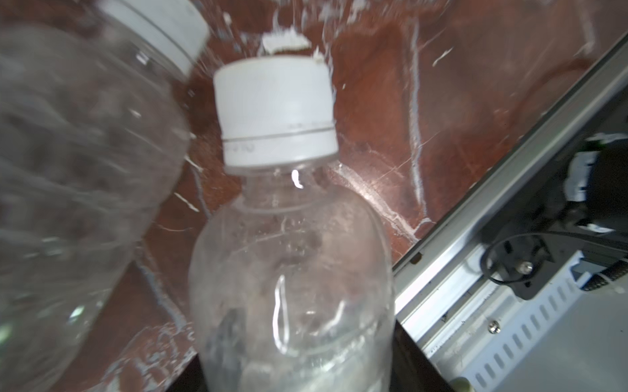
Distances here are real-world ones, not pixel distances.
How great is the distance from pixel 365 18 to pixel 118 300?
21.1cm

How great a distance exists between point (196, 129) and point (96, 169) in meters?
0.06

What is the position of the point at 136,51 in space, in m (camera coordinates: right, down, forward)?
(-0.061, -0.047, 0.076)

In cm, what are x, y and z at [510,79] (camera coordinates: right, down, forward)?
(14.3, -7.9, 16.5)

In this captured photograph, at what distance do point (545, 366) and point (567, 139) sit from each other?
0.610ft

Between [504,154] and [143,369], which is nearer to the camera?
[143,369]

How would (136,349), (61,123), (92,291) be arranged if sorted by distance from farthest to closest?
(136,349) > (92,291) > (61,123)

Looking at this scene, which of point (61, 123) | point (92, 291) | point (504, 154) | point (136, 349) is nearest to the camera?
point (61, 123)

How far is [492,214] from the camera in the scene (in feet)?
0.58

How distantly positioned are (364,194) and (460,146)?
79mm

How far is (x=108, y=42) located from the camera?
0.240 feet

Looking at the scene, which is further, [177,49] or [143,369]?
[143,369]

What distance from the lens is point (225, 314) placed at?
63 millimetres

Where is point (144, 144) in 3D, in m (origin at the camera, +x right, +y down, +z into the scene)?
(-0.060, -0.017, 0.078)

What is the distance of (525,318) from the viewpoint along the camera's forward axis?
7.61 inches

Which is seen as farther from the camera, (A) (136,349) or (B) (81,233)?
(A) (136,349)

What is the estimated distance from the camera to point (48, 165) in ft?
0.21

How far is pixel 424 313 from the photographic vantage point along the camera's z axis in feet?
0.57

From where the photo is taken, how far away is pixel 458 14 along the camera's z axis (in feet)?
0.49

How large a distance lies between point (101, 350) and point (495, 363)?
0.28 metres

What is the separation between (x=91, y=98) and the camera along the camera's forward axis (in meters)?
0.07

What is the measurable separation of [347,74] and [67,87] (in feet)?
0.41

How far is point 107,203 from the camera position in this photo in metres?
0.08
